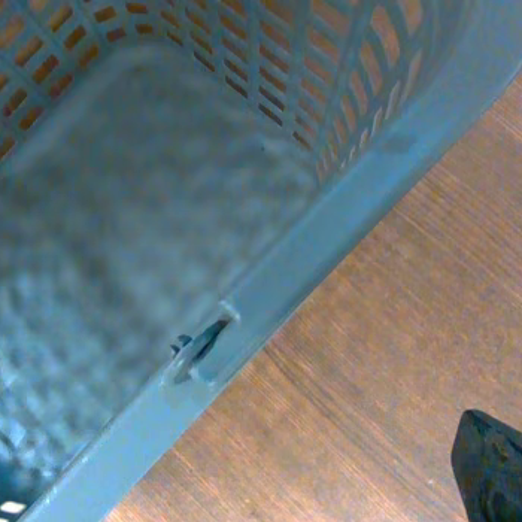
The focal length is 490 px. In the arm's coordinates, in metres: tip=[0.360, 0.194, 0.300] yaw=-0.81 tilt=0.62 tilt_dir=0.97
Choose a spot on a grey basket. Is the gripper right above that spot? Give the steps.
Grey basket: at (339, 224)
Going straight down, the gripper lands at: (275, 367)
Gap right in the picture ≈ 0.028 m
Gap up in the picture ≈ 0.050 m
Picture right, in the arm's axes = (cos(yaw), sin(yaw)) = (cos(-0.81), sin(-0.81)) = (0.689, -0.724)
Picture up, in the arm's axes = (-sin(yaw), cos(yaw)) = (0.724, 0.689)
Move = gap right · picture right + gap up · picture up = 0.028 · (0.689, -0.724) + 0.050 · (0.724, 0.689) = (0.055, 0.014) m
Goal = tip + move = (0.360, 0.194) + (0.055, 0.014) = (0.415, 0.208) m
Distance to move = √(0.055² + 0.014²) = 0.057 m
Lined up (within 0.02 m)? 0.057 ≥ 0.02, so no
